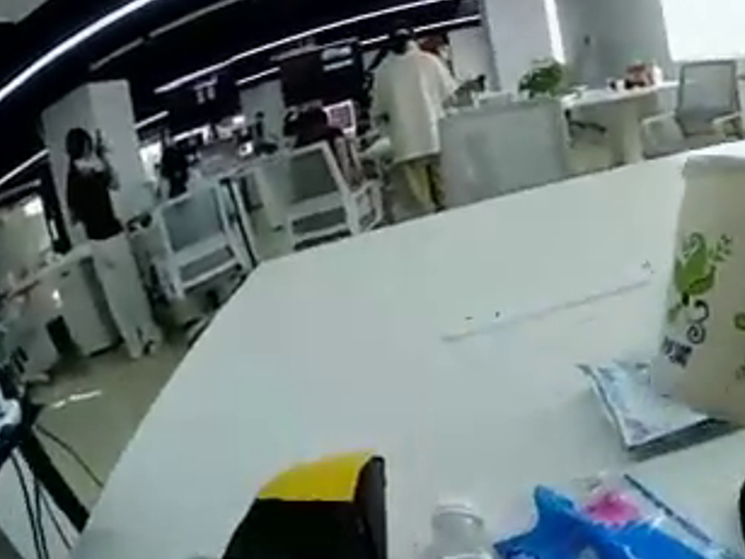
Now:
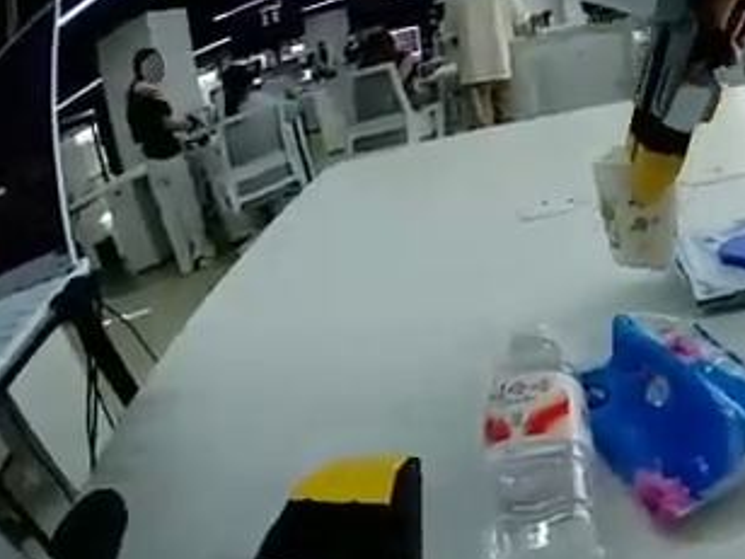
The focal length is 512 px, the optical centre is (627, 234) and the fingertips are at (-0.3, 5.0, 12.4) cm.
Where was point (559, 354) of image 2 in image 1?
[482, 530]
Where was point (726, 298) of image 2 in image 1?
[659, 441]
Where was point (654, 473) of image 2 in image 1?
out of view
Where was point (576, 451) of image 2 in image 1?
out of view
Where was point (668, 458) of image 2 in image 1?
out of view
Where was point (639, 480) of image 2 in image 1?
out of view
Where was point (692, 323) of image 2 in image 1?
[624, 473]
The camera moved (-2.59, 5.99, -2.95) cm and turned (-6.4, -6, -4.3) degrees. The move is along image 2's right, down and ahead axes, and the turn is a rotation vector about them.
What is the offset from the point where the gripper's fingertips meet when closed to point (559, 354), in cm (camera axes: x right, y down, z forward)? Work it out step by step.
Match in image 1: (482, 530)
Lens distortion: too large to triangulate
Depth ≈ 28.9 cm
Right of the camera ≈ -3.9 cm
Down from the camera ≈ 7.0 cm
Offset = (right, down, depth) - fingertips = (-3.9, 7.0, 28.9) - (-0.3, 5.0, 12.4) = (-3.6, 2.0, 16.5) cm
Between the fingers? no
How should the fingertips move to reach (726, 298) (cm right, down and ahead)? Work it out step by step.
Match in image 1: (659, 441)
Lens distortion: too large to triangulate
Depth ≈ 38.2 cm
Right of the camera ≈ 7.5 cm
Down from the camera ≈ 4.9 cm
Offset = (right, down, depth) - fingertips = (7.5, 4.9, 38.2) - (-0.3, 5.0, 12.4) = (7.8, -0.1, 25.8) cm
Between the fingers? no
